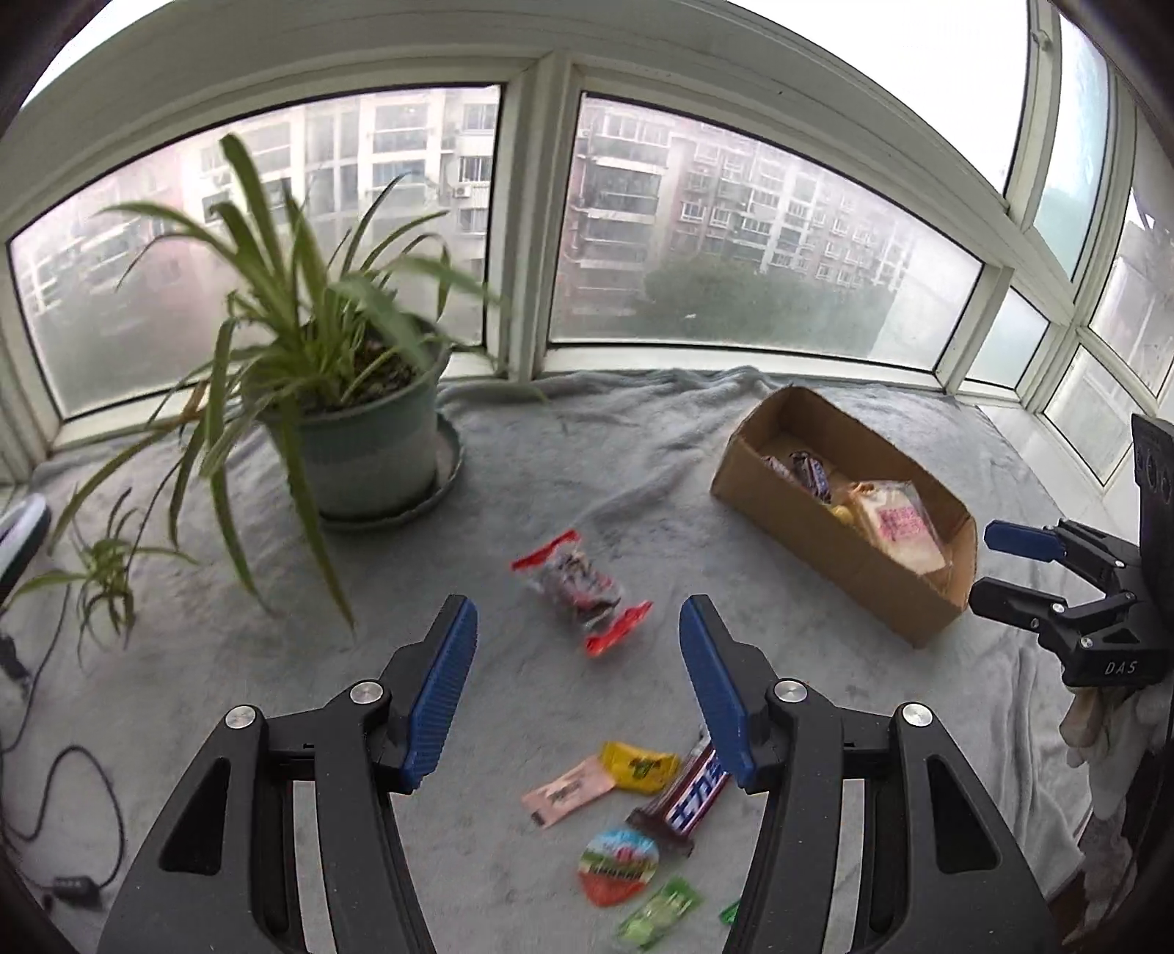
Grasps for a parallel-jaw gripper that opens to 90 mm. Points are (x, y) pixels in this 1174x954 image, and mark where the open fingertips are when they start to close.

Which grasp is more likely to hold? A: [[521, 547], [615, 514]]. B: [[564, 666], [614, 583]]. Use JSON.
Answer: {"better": "B", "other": "slips"}

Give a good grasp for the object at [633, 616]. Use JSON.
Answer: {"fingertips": [[536, 631], [608, 553]]}

